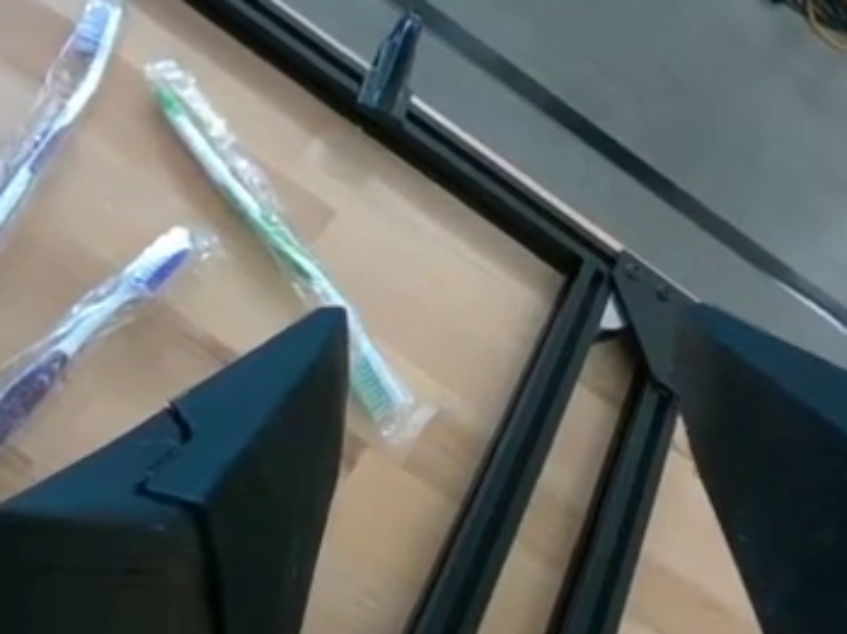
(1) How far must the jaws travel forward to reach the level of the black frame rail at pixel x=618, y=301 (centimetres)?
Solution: 26.7 cm.
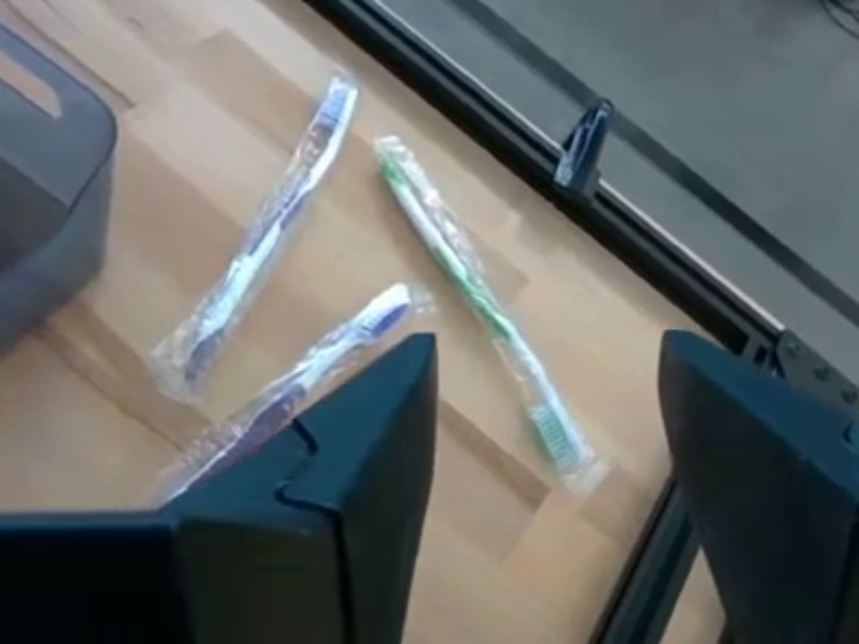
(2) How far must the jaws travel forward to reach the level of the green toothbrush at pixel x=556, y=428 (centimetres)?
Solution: 19.0 cm.
